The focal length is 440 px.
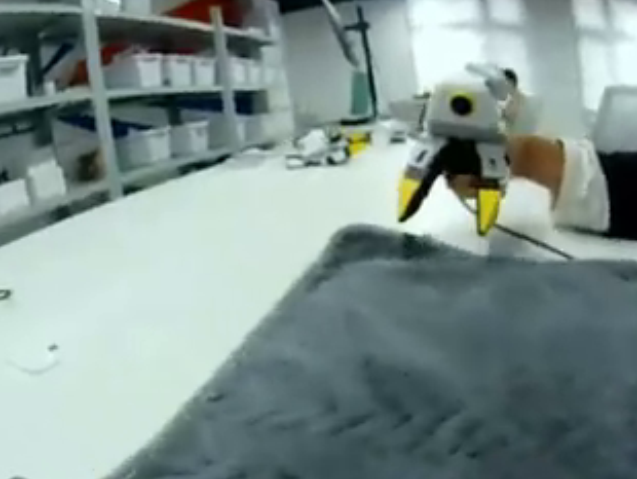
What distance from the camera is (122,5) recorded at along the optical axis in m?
2.472

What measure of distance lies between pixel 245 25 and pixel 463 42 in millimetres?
2930

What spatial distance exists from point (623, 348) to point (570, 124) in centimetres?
632.3

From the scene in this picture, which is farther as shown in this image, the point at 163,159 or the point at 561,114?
the point at 561,114

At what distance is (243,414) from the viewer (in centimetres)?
19.2

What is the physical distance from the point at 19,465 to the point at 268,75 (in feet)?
15.796

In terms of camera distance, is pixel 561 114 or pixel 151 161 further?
pixel 561 114

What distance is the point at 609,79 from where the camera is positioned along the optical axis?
4838mm

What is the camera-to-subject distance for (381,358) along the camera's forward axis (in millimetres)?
229

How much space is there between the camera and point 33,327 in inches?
13.39

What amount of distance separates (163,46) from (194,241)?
3.620m

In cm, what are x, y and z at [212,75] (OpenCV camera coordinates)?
(-86.8, -144.6, 352.0)

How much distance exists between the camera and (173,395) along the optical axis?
232 mm

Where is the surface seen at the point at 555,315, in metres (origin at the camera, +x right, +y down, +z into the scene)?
(0.160, 0.044, 0.258)

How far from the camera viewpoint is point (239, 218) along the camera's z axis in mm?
664

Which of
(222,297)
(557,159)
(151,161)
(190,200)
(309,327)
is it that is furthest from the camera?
(151,161)

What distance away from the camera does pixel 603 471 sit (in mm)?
132

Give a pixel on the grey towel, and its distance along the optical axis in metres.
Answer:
(506, 430), 0.166 metres
